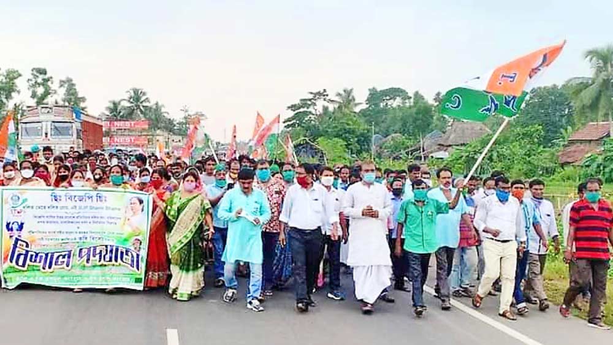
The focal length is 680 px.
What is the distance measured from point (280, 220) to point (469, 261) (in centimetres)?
259

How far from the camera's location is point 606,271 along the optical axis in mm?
7605

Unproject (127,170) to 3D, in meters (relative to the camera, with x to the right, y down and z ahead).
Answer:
(-2.70, -0.03, 10.30)

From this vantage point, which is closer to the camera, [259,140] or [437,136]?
[259,140]

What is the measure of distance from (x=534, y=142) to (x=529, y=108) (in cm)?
3416

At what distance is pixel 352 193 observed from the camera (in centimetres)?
809

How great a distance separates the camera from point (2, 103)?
5003cm

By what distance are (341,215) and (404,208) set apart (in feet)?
2.90

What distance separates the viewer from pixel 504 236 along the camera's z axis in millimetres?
7926

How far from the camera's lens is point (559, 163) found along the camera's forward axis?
4612 centimetres

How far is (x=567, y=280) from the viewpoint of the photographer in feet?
34.0

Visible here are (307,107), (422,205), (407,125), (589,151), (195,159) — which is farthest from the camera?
(407,125)

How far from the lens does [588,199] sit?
7.69 meters

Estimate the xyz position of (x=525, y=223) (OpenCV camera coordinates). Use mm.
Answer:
(2644, 621, 8234)

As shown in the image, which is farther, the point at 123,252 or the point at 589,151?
the point at 589,151

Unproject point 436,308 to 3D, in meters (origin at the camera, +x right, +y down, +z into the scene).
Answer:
(1.54, 1.61, 8.09)

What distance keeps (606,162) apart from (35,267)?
117 feet

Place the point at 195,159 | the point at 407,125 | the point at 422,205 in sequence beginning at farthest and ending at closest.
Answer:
the point at 407,125, the point at 195,159, the point at 422,205

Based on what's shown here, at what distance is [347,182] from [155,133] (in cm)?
4655

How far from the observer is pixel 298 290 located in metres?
7.71

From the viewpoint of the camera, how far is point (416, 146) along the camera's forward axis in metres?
58.8

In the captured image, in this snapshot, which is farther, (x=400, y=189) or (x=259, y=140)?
(x=259, y=140)

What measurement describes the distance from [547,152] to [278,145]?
3066 cm
